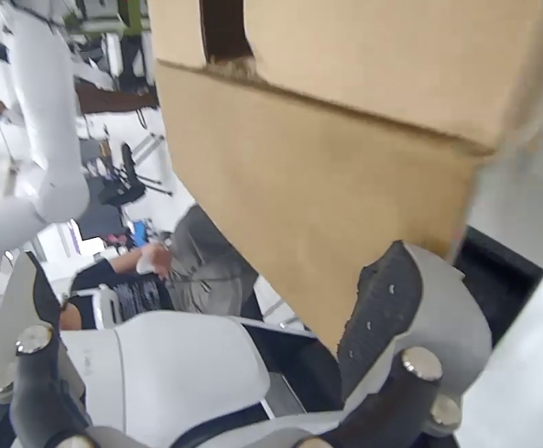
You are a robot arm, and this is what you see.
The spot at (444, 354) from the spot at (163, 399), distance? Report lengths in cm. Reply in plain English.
As the crow flies, the spot at (444, 354) to the spot at (163, 399) is 36.2 cm.
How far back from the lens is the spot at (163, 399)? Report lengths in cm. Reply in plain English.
The camera depth at the spot at (163, 399) is 35.2 cm.
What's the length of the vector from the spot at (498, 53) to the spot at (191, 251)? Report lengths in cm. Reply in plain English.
The vector from the spot at (498, 53) to the spot at (191, 251) has a length of 94.3 cm.
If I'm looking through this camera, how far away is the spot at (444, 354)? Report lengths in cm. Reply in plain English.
The spot at (444, 354) has a depth from the camera of 8.1 cm.
